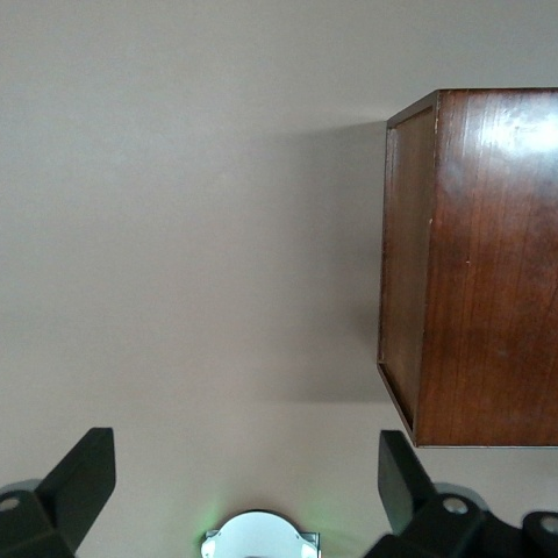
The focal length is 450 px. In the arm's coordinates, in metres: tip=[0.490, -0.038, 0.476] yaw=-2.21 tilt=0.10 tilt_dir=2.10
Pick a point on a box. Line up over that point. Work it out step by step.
Box: at (526, 269)
Going straight down, the gripper lands at: (281, 265)
Gap right in the image: about 0.232 m
Gap up in the image: about 0.024 m
Image right, in the arm's axes = (cos(yaw), sin(yaw)) = (cos(-2.21), sin(-2.21)) = (-0.597, -0.803)
Image up, in the arm's axes = (-sin(yaw), cos(yaw)) = (0.803, -0.597)
Move = gap right * image right + gap up * image up = 0.232 * (-0.597, -0.803) + 0.024 * (0.803, -0.597) = (-0.119, -0.201) m
Target = tip + move = (0.490, -0.038) + (-0.119, -0.201) = (0.371, -0.239) m
Distance to move = sqrt((-0.119)^2 + (-0.201)^2) = 0.234 m
Lined up before the move (within 0.02 m)? 0.234 >= 0.02, so no
